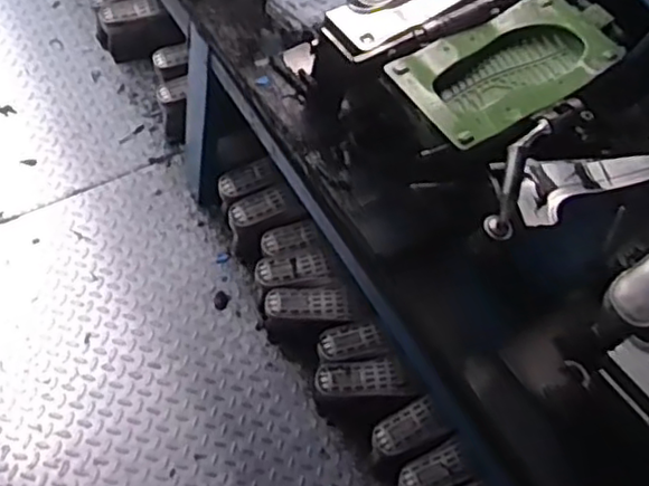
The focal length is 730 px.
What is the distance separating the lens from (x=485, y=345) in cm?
104.9

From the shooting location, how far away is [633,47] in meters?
1.170

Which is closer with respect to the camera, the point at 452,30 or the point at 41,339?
the point at 452,30

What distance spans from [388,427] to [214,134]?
705mm

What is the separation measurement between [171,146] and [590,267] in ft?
3.711

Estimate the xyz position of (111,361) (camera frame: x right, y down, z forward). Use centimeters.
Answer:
(-47.4, 25.9, 161.1)

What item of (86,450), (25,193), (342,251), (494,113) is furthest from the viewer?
(25,193)

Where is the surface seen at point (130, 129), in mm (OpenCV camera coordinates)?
(-525, -308, 1910)

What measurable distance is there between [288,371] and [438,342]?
69.1 cm

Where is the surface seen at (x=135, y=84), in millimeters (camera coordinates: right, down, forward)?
(-530, -445, 1975)

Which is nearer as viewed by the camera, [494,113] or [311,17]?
[494,113]

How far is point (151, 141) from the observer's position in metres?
1.900

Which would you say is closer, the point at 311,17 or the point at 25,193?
the point at 311,17

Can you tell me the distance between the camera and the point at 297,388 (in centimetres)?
167.5

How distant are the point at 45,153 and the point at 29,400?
63.4 centimetres

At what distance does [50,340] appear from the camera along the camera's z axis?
5.261ft

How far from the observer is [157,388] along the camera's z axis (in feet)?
5.267

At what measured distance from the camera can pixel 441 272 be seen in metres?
1.067

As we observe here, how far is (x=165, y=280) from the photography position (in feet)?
5.660

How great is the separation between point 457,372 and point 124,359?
2.796ft

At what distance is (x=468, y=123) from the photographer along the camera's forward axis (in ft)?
3.358

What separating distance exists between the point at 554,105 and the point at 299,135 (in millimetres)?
384

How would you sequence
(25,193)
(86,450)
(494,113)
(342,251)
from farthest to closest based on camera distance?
(25,193)
(86,450)
(342,251)
(494,113)
